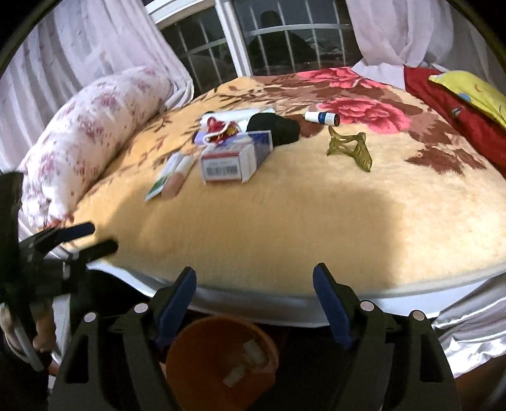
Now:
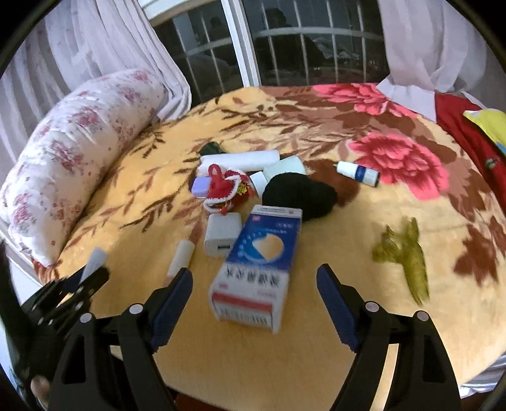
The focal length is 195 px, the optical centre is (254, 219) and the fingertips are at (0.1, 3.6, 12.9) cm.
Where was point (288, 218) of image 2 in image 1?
[260, 133]
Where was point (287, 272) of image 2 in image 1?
[253, 146]
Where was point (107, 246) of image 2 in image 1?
[123, 184]
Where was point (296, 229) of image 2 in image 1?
[264, 135]
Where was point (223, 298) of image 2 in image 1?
[208, 157]
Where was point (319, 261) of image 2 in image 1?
[284, 158]
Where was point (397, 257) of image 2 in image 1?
[346, 151]
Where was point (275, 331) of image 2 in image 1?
[244, 180]
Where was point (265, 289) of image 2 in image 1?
[236, 149]
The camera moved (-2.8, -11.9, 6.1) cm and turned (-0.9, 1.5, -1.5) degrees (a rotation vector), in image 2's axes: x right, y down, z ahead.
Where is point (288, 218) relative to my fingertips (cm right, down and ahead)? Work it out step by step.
In image 1: (260, 133)
Lens distortion: too large to triangulate
Depth ≈ 18.1 cm
Right of the camera = (x − centre x) × depth ÷ focal length = (288 − 254) × 18.1 ÷ 195 = 3.2 cm
Down from the camera = (y − centre y) × depth ÷ focal length = (218 − 219) × 18.1 ÷ 195 = -0.1 cm
Offset = (right, down, depth) − fingertips = (3.2, -0.1, 18.1) − (0.1, 3.6, 12.9) = (3.1, -3.7, 5.2) cm
Is that point where the fingertips would close? no
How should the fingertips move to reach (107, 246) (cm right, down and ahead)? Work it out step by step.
In image 1: (123, 184)
Lens distortion: too large to triangulate
Depth ≈ 23.1 cm
Right of the camera ≈ -22.5 cm
Down from the camera ≈ 4.2 cm
Offset = (right, down, depth) − fingertips = (-22.5, 4.2, 23.1) − (0.1, 3.6, 12.9) = (-22.6, 0.6, 10.2) cm
Is that point where the fingertips would close? no
